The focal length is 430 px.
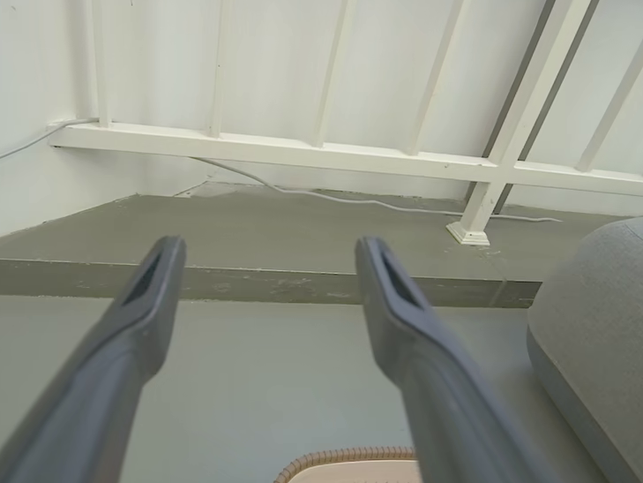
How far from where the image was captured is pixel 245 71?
35.66 inches

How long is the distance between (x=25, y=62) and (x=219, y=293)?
0.474m

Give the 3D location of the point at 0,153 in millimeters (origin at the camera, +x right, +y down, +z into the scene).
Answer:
(-488, -135, 580)

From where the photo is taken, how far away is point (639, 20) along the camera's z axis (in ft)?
3.066

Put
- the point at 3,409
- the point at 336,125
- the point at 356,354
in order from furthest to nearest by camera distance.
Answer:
the point at 336,125 > the point at 356,354 > the point at 3,409

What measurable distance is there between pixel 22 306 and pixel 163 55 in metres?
0.516

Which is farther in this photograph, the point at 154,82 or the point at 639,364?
the point at 154,82

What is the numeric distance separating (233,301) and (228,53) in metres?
0.421

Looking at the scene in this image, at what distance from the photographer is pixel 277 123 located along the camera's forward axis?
99.3 cm

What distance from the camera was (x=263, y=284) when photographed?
757 millimetres

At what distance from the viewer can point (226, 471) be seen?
52.2 cm

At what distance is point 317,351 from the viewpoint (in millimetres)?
719

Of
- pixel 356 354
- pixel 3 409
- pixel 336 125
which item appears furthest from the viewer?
pixel 336 125

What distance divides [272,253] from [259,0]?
0.510 meters

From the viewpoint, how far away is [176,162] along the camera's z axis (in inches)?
35.93

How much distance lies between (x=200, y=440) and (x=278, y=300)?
293 millimetres

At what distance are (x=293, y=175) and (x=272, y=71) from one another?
0.792 feet

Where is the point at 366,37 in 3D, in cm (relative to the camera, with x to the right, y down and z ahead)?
(9.5, -43.9, 93.1)

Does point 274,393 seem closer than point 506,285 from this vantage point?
Yes

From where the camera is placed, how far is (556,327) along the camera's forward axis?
2.203 feet

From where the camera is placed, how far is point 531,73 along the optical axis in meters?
0.834

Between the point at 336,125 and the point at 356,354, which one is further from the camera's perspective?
the point at 336,125

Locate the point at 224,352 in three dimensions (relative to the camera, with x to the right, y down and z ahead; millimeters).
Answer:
(-153, 175, 667)
